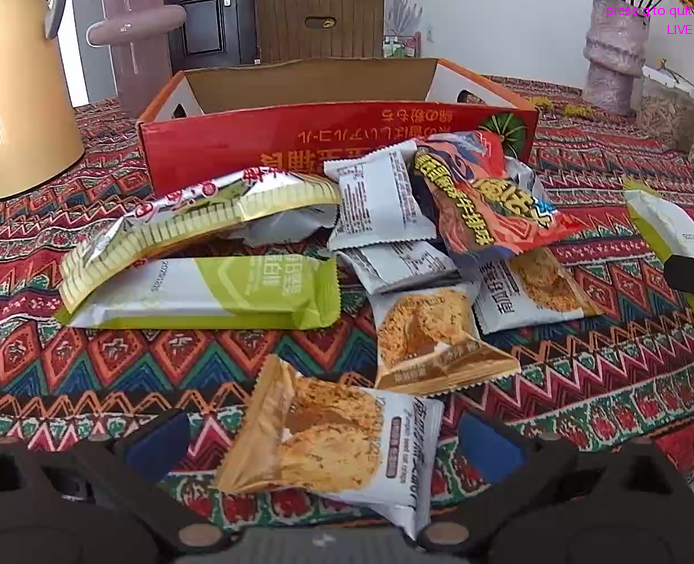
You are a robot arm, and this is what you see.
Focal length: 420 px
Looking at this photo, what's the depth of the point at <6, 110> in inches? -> 11.7 in.
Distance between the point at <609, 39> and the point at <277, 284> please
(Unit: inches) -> 31.7 in.
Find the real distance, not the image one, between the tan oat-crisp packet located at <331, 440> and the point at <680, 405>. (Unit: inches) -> 7.4 in.
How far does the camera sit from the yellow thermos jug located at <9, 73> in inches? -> 11.0 in.
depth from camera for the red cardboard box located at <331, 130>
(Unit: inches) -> 11.7 in.
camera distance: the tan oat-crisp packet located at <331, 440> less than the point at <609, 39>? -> Yes.
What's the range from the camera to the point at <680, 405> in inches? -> 6.6 in.
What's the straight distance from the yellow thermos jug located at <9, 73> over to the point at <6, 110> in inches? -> 1.6 in.
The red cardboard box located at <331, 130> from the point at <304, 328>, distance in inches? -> 6.4 in.
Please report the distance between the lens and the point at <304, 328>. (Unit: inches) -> 8.2 in.
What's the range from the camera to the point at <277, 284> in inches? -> 8.1 in.
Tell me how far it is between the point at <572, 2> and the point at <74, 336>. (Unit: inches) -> 50.7 in.
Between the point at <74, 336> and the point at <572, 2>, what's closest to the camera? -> The point at <74, 336>.
